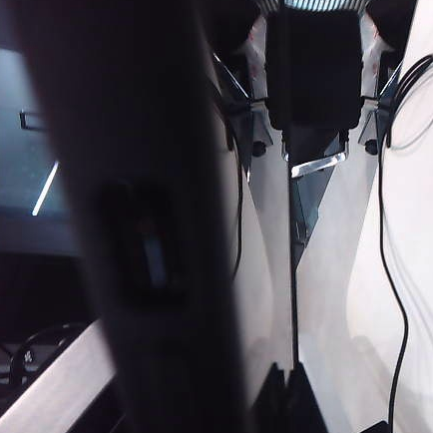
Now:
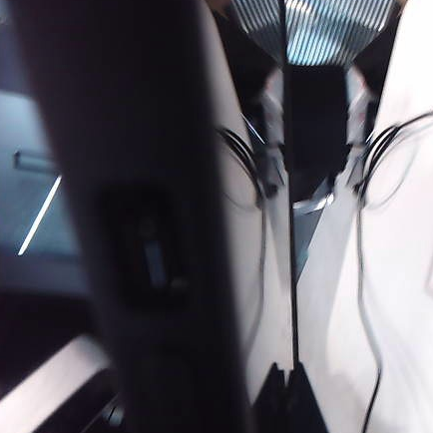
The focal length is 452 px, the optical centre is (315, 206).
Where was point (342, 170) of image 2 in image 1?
[356, 124]
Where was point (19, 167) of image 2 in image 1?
[26, 127]
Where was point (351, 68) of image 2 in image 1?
[365, 14]
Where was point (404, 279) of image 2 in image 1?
out of view
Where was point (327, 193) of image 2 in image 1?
[339, 150]
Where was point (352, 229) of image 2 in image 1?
[374, 179]
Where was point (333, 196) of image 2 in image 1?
[345, 152]
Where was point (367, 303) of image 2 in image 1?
[393, 261]
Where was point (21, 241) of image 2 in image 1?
[34, 201]
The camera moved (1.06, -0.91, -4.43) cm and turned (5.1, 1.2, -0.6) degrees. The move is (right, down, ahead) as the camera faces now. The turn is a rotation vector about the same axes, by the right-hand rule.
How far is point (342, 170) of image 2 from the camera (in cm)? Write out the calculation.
Match in image 1: (356, 124)
Lens distortion: small
With the camera's turn undone = (356, 124) rotated by (-5.1, -1.2, 0.6) degrees = (347, 165)
Shift in x = 347 - 342 = 5 px, too small to triangulate
Estimated depth ≈ 162.2 cm
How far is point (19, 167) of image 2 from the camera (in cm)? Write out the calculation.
Match in image 1: (26, 127)
Lens distortion: small
With the camera's turn undone = (26, 127) rotated by (-5.1, -1.2, 0.6) degrees = (17, 164)
Shift in y = 164 - 167 = -3 px, too small to triangulate
Estimated depth ≈ 252.2 cm
